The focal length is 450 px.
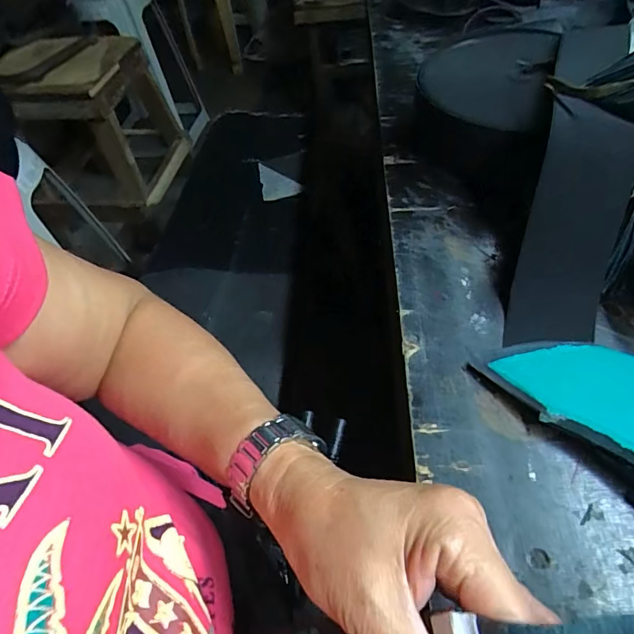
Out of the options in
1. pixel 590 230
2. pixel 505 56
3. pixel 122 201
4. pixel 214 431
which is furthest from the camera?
pixel 122 201

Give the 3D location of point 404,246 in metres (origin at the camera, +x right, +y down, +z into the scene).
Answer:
(0.084, -0.068, 0.425)

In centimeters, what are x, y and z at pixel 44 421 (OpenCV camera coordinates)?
(-11.1, 4.2, 18.5)

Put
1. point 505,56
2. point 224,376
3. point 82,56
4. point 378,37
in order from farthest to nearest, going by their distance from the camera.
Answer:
point 82,56 → point 378,37 → point 505,56 → point 224,376

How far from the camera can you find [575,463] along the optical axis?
11.66 inches

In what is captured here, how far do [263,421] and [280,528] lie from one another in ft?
0.185

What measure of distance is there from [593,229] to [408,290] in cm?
15.7

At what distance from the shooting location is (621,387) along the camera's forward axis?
0.305m

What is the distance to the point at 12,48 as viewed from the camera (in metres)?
1.470

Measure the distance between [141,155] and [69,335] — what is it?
70.12 inches

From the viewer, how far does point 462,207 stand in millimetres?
452

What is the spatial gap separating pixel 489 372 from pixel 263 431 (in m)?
0.185

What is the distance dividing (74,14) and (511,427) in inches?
89.79

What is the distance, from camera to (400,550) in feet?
0.564

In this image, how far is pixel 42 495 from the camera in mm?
166

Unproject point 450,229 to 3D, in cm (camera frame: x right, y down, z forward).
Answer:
(13.1, -8.6, 43.7)

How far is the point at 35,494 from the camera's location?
0.540ft

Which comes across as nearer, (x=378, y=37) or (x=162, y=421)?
(x=162, y=421)

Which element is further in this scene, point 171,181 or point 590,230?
point 171,181

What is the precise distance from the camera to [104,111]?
1.313 m

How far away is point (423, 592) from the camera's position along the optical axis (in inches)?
6.57

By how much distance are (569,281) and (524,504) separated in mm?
186

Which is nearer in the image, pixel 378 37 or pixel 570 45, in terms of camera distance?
pixel 570 45
